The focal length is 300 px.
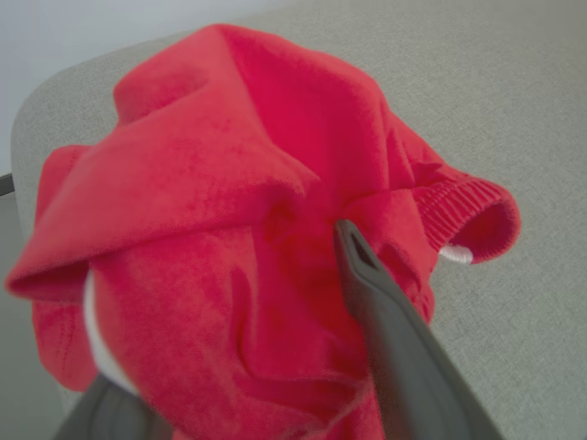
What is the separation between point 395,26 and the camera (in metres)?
0.330

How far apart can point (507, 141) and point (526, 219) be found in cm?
7.7

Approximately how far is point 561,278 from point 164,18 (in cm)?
56.6

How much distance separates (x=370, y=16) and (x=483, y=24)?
0.418 feet

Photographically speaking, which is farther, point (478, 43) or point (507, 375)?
point (478, 43)

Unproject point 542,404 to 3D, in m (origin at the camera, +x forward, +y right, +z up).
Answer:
(0.191, 0.157, -0.117)

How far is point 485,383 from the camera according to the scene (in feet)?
0.643

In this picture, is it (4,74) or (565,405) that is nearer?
(565,405)

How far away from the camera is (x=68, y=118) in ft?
0.881

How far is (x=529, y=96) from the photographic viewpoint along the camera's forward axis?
1.050 feet

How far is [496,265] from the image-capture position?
0.236 metres

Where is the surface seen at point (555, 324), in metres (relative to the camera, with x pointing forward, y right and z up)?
(0.222, 0.186, -0.074)

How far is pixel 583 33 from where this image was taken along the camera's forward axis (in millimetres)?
386

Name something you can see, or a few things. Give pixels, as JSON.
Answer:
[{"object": "clothing", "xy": [238, 152]}]

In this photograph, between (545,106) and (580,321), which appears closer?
(580,321)

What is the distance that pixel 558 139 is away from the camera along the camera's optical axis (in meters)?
0.301

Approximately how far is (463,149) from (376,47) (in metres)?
0.127

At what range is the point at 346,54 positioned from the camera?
298mm
